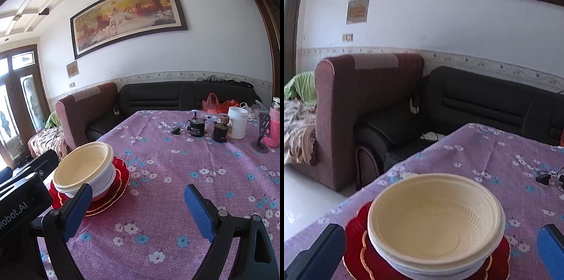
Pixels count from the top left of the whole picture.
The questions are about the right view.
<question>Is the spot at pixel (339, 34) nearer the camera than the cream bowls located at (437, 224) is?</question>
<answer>No</answer>
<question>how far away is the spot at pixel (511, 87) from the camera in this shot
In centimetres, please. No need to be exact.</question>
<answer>154cm</answer>
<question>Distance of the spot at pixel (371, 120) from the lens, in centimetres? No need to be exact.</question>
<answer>144cm</answer>
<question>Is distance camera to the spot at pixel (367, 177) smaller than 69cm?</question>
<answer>No</answer>
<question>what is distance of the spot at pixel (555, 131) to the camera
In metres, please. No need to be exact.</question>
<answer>1.34m</answer>
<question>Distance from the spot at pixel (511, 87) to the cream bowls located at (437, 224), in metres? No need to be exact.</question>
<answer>1.50m</answer>
